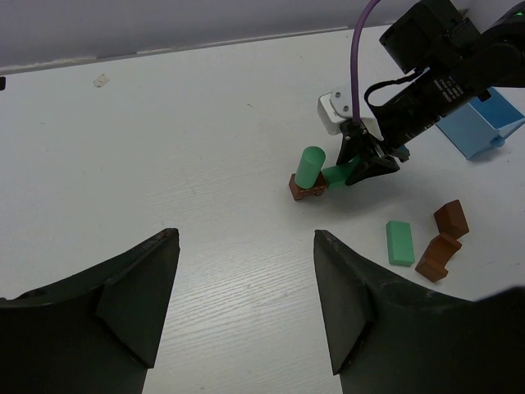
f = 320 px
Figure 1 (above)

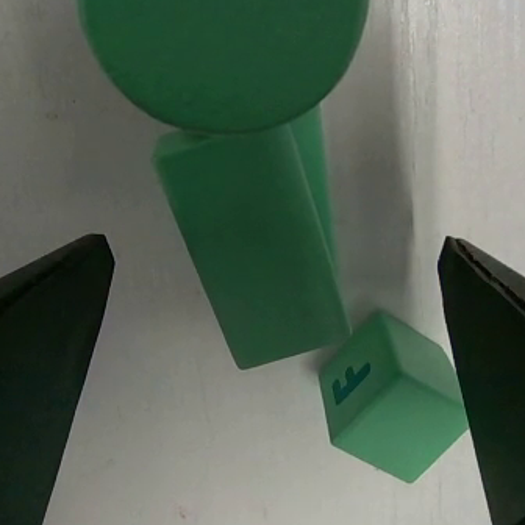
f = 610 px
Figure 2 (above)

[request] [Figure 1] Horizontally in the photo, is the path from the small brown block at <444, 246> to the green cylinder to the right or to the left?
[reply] left
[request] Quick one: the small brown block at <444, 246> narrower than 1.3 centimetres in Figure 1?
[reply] no
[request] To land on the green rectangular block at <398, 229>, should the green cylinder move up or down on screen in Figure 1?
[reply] down
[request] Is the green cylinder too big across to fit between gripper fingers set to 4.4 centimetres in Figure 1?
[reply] no
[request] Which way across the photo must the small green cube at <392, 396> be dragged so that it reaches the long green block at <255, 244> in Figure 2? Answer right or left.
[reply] left
